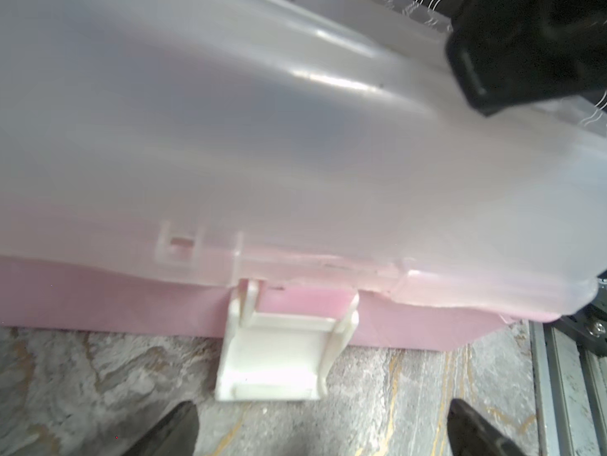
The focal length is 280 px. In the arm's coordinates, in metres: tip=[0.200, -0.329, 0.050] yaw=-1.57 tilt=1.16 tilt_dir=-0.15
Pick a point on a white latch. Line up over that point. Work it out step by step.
White latch: at (282, 350)
Spot straight below the gripper: (300, 401)
Gap right in the picture ≈ -0.013 m
Gap up in the picture ≈ 0.013 m
Picture right, in the arm's axes = (cos(yaw), sin(yaw)) = (cos(-1.57), sin(-1.57)) = (0.001, -1.000)
Picture up, in the arm's axes = (-sin(yaw), cos(yaw)) = (1.000, 0.001)
Move = gap right × picture right + gap up × picture up = -0.013 × (0.001, -1.000) + 0.013 × (1.000, 0.001) = (0.013, 0.013) m
Goal = tip + move = (0.200, -0.329) + (0.013, 0.013) = (0.213, -0.316) m
Length of the move = √(0.013² + 0.013²) = 0.018 m
Lined up before moving (within 0.02 m)? 0.018 < 0.02, so yes
